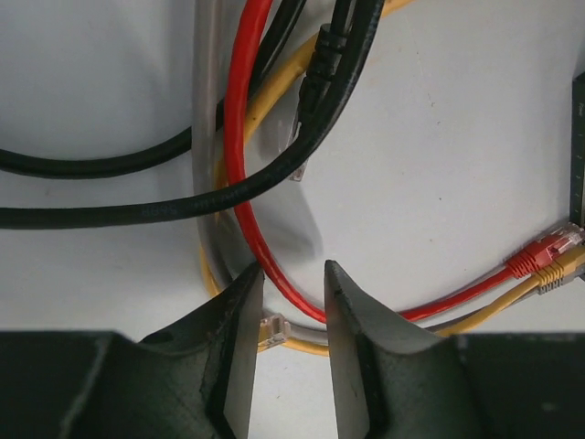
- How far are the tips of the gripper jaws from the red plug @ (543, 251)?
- 151mm, roughly.
